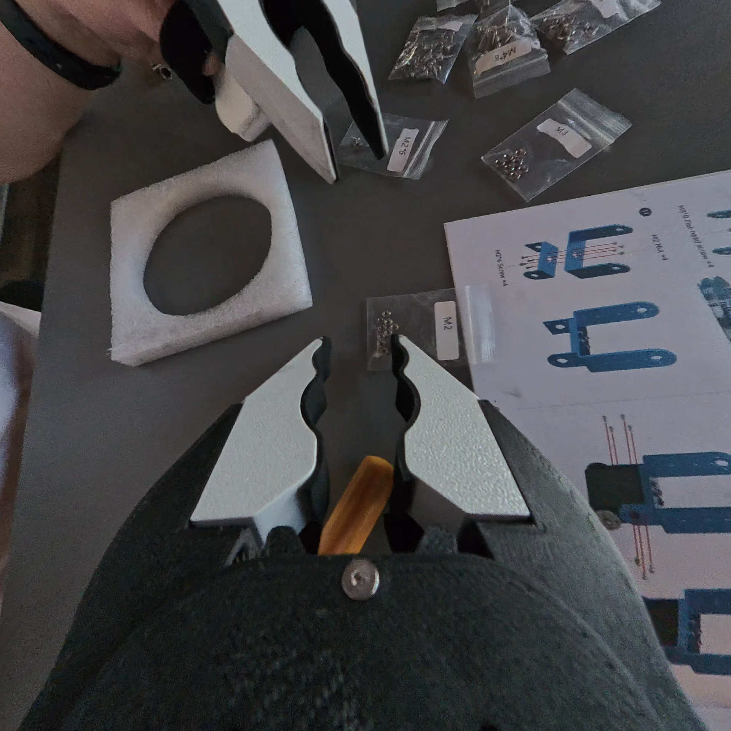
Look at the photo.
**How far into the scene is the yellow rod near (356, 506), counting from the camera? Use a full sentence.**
The yellow rod near (356, 506) appears at a camera distance of 12.6 centimeters.

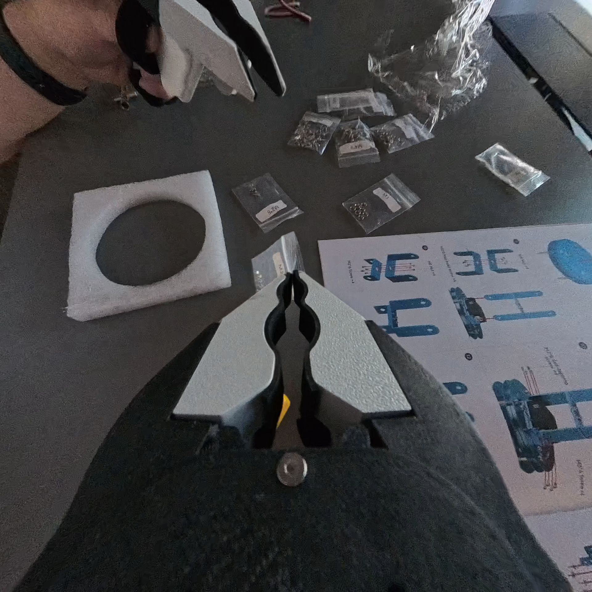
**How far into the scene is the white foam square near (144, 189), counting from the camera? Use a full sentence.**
The white foam square near (144, 189) appears at a camera distance of 22.2 centimeters.

